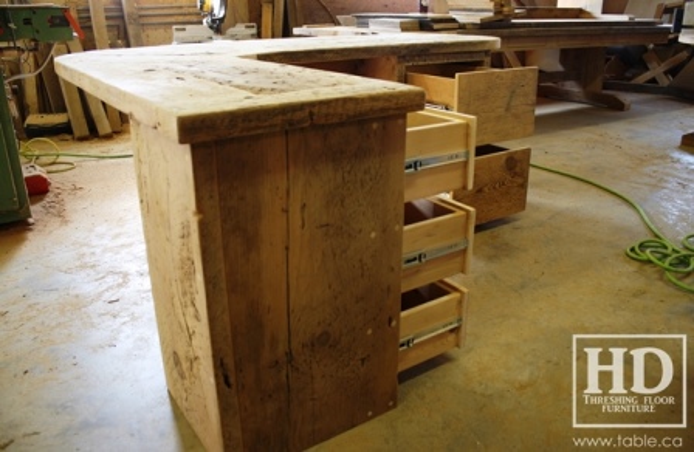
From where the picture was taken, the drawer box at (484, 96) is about 264 centimeters away.
